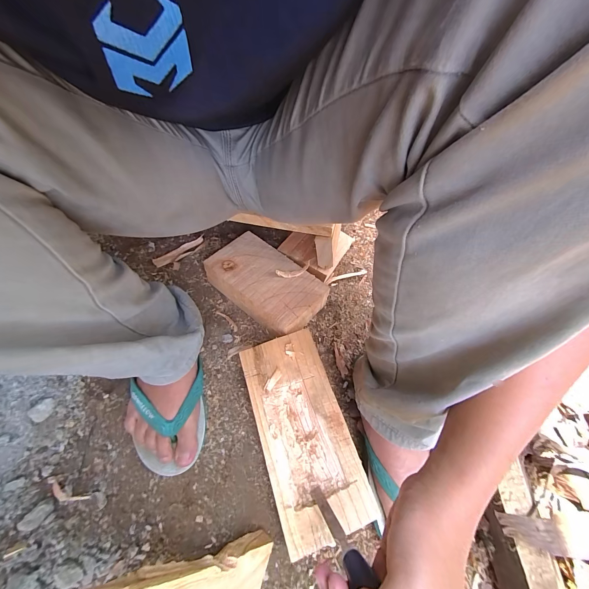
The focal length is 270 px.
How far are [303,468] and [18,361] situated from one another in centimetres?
32.5

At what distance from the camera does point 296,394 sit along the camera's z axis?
0.405 meters

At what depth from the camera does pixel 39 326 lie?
0.209m

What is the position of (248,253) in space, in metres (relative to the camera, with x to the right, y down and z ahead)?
(-0.087, -0.078, 0.522)

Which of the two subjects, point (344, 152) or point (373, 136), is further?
point (344, 152)

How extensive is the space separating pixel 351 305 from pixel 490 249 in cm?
42.9

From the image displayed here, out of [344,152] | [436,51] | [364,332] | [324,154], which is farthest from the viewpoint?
[364,332]

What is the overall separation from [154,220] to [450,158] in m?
0.286

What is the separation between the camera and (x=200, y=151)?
1.015 feet

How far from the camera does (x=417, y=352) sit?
0.772ft

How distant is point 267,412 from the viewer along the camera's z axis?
0.392 metres

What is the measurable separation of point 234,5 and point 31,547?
21.49 inches

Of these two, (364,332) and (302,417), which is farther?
(364,332)

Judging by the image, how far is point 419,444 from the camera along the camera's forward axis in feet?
1.052

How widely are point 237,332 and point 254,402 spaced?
14.5cm

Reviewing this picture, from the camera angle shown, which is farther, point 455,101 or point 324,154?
point 324,154

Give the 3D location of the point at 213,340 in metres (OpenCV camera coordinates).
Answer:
(-0.145, 0.081, 0.488)

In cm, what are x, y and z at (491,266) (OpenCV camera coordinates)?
(9.3, -1.3, 13.0)

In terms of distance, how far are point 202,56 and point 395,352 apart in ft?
0.853

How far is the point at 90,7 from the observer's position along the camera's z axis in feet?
0.353

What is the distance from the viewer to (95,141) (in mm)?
195

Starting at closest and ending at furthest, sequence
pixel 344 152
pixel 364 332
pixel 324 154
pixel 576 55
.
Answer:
pixel 576 55
pixel 344 152
pixel 324 154
pixel 364 332

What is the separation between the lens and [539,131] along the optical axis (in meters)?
0.093
